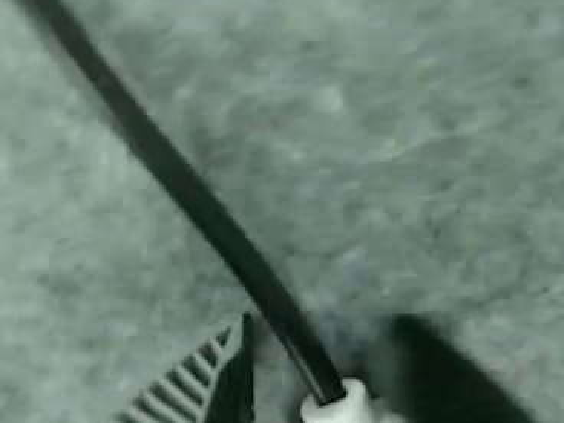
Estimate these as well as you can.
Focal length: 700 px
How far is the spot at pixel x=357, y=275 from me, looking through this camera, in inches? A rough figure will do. 5 in
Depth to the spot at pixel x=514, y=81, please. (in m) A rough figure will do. 0.11 m
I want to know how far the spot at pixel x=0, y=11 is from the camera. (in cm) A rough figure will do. 11 cm
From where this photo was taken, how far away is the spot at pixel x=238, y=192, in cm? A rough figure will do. 12 cm
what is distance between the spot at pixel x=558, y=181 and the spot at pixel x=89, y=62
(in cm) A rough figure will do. 8 cm
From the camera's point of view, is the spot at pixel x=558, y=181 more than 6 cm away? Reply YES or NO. YES
